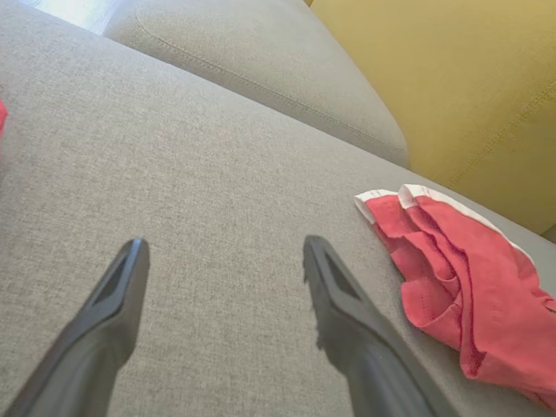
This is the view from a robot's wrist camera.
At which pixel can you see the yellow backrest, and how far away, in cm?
(x=479, y=54), 75.3 cm
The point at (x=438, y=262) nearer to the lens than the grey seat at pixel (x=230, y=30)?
yes
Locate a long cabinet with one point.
I can't answer that: there isn't a long cabinet in the photo.
